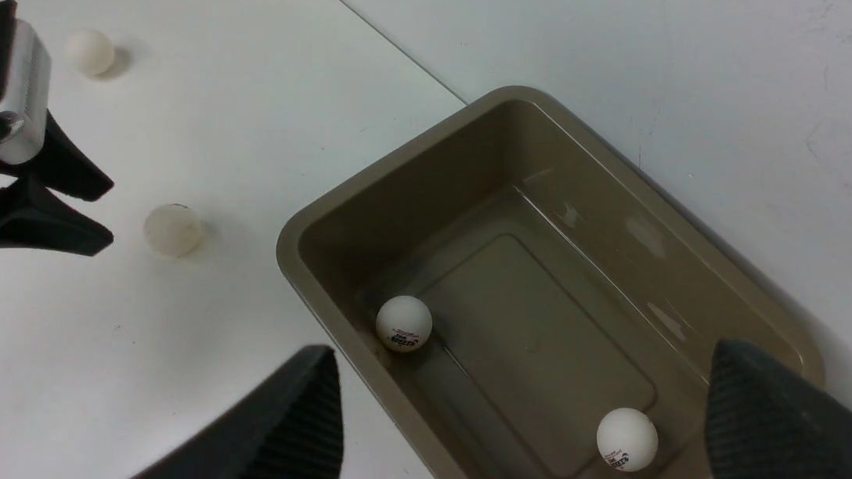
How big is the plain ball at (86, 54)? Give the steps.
Actual size ≈ 3.9 cm
Opposite edges: (74, 67), (105, 36)
Apparent size = √((105 - 74)² + (67 - 36)²) = 44 px
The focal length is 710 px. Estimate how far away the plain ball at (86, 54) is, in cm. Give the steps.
Distance = focal length × actual size / apparent size = 710 × 3.9 / 44 = 62.9 cm
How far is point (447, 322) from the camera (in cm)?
54.0
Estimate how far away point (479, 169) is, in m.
0.564
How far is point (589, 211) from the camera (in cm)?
54.3
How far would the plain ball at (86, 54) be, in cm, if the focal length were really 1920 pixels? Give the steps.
Distance = focal length × actual size / apparent size = 1920 × 3.9 / 44 = 170.2 cm
